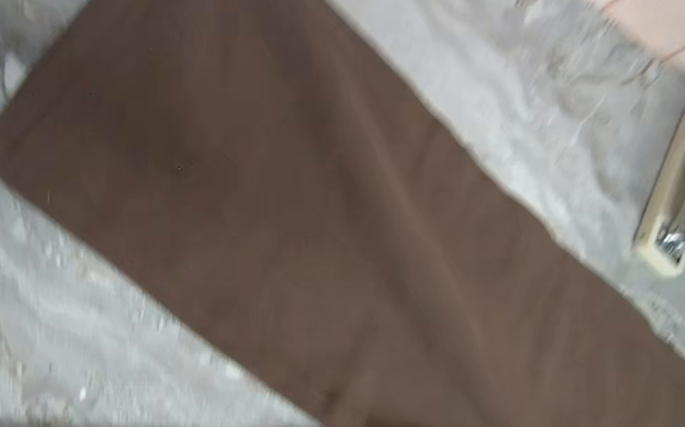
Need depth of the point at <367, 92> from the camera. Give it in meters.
0.322

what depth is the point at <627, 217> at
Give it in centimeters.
40.4

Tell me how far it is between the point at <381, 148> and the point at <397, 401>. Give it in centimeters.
14.8

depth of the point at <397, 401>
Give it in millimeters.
280

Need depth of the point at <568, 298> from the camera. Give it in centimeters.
35.8

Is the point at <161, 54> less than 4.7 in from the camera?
No

